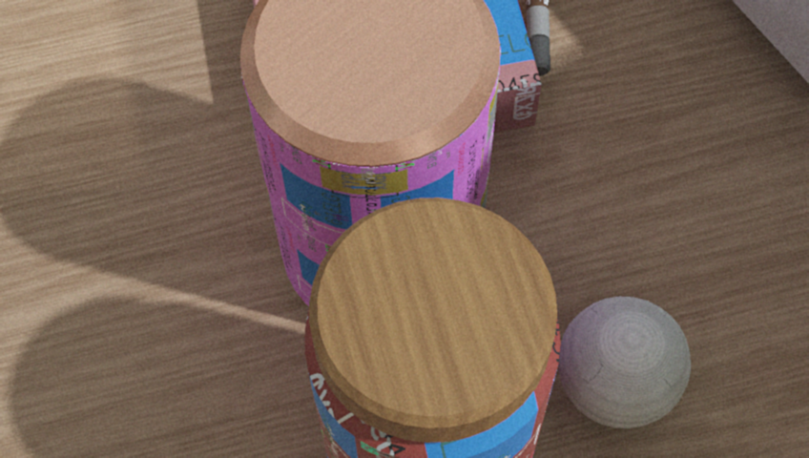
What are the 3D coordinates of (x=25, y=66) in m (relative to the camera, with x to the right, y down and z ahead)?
(-0.136, -0.058, 0.477)

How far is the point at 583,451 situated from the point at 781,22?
160 millimetres

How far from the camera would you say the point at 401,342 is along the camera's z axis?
29.6cm

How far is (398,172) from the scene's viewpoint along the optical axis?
12.96 inches

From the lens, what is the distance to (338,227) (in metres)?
0.36

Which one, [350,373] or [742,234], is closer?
[350,373]

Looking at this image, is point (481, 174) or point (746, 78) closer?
point (481, 174)

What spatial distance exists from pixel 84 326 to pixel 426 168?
156 mm

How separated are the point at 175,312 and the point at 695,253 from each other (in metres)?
0.17

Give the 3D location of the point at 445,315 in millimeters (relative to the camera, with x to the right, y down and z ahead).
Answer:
(9, 19, 299)

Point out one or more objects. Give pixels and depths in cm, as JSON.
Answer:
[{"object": "jar", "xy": [431, 336], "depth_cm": 29.6}, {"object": "ball", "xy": [624, 362], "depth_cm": 38.6}]

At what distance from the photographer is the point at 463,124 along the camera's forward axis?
328 mm

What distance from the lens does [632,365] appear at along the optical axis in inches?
15.19

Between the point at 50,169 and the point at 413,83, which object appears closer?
the point at 413,83

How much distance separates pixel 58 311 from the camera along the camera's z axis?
17.18 inches

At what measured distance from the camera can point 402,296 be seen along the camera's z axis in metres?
0.30

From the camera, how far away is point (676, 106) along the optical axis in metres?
0.47

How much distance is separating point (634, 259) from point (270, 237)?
122mm
